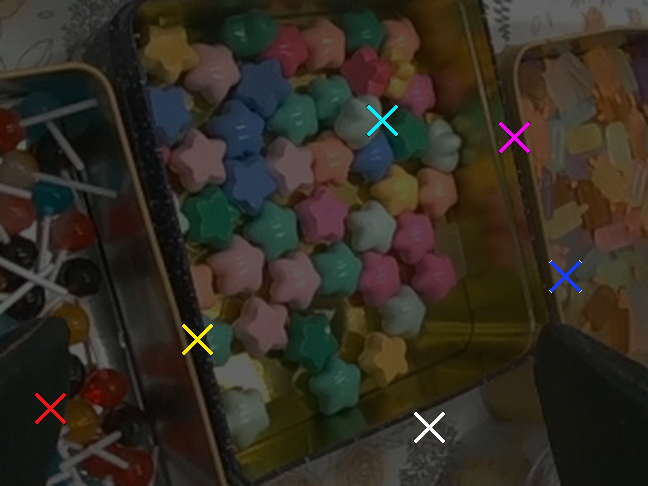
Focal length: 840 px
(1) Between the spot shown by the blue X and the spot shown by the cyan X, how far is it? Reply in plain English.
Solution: They're about 0.143 m apart.
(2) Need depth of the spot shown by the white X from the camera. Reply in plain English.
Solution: Depth: 0.398 m.
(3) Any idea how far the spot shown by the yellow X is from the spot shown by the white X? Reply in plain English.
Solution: Looks like 0.167 m.
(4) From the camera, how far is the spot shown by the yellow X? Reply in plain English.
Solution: Somewhere near 0.270 m.
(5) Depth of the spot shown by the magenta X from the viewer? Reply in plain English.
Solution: Somewhere near 0.373 m.
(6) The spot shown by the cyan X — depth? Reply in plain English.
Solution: Roughly 0.381 m.
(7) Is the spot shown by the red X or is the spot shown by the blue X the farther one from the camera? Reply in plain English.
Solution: The more distant is the spot shown by the blue X.
